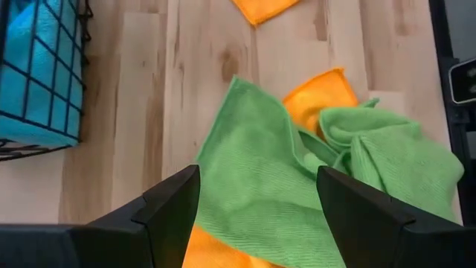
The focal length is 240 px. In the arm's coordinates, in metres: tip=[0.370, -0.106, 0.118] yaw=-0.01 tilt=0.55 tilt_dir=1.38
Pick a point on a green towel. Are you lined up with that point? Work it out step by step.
Green towel: pixel (260, 179)
Going straight down, the gripper lands at: (238, 181)
Gap right in the picture ≈ 0.020 m
Gap up in the picture ≈ 0.002 m
Picture right, in the arm's axes = (cos(yaw), sin(yaw)) = (cos(-0.01), sin(-0.01)) = (1.000, -0.010)
Picture up, in the arm's axes = (-sin(yaw), cos(yaw)) = (0.010, 1.000)
Move = gap right × picture right + gap up × picture up = 0.020 × (1.000, -0.010) + 0.002 × (0.010, 1.000) = (0.020, 0.002) m
Goal = tip + move = (0.370, -0.106) + (0.020, 0.002) = (0.390, -0.104) m
Distance to move = √(0.020² + 0.002²) = 0.02010 m
Lined up (within 0.02 m)? 0.02010 ≥ 0.02, so no
